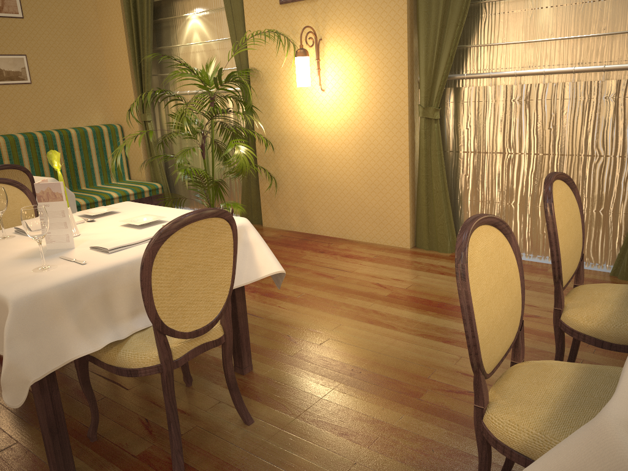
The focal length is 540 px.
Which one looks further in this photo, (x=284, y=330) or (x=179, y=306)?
(x=284, y=330)

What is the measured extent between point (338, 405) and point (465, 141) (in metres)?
2.51

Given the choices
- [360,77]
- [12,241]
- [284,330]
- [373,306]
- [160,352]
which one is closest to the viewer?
[160,352]

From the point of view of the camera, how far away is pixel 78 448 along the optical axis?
2169 millimetres

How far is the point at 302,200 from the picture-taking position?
504 cm

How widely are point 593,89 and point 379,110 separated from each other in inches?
59.3

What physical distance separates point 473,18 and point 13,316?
354 centimetres

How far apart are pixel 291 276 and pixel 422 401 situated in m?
1.80

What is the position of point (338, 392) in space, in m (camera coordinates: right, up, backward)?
(0.11, -0.71, -2.44)

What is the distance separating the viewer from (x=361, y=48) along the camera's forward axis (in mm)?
4266

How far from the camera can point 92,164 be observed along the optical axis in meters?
6.23

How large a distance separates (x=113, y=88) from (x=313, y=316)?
4.53 meters

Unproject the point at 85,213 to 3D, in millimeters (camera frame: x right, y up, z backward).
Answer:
(-1155, 110, -2749)

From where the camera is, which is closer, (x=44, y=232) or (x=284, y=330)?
(x=44, y=232)

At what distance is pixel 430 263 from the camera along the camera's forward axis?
4062 mm

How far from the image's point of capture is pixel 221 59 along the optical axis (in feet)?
18.2

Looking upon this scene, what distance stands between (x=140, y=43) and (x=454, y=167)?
3737 millimetres

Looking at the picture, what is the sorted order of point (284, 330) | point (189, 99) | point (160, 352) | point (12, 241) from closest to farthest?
point (160, 352)
point (12, 241)
point (284, 330)
point (189, 99)

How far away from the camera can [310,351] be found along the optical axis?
2.84 meters

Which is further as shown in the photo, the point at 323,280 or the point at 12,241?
the point at 323,280

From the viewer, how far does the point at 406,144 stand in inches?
167

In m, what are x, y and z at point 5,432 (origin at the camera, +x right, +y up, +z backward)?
(-1.30, -0.83, -2.30)

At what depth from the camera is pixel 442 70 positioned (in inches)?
155
